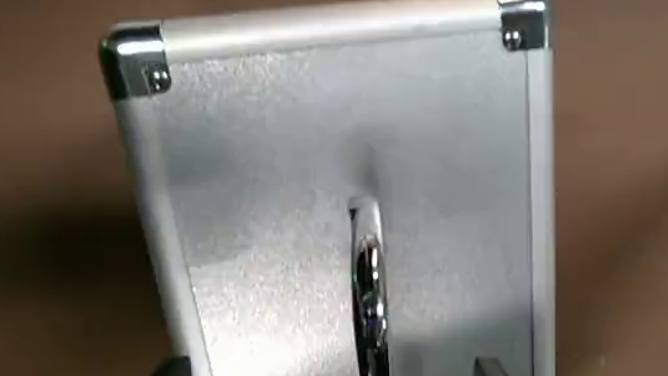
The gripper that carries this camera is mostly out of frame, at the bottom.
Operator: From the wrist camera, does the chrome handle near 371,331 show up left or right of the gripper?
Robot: That's right.
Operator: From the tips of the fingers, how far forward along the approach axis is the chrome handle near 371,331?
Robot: Approximately 0.7 cm.
